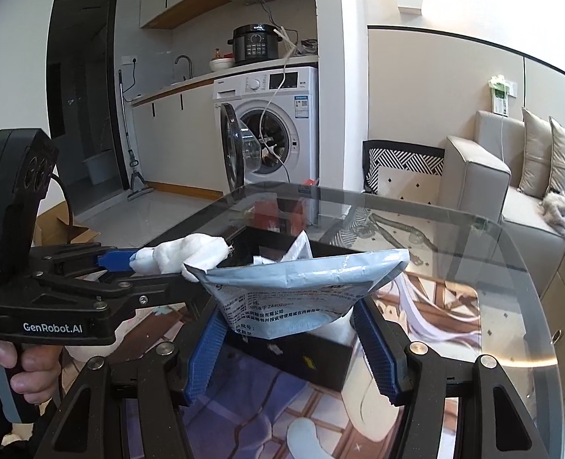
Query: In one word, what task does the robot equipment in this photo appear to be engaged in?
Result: Grasping
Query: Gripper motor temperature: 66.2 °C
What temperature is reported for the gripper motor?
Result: The reported gripper motor temperature is 66.2 °C.
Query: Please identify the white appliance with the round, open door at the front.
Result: It is a front-loading washing machine.
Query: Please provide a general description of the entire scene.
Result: The photo shows the interior of a home, with a glass-topped table in the foreground and grippers positioned around a crumpled packet. A hand is visible holding one of the devices at the left edge. In the background, there are a kitchen counter, an appliance beneath it, and a light-coloured sofa with cushions.
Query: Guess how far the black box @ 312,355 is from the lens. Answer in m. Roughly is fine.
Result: around 0.18 meters
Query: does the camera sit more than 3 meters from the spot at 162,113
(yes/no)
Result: no
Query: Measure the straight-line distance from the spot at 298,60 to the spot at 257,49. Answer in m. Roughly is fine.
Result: around 0.30 meters
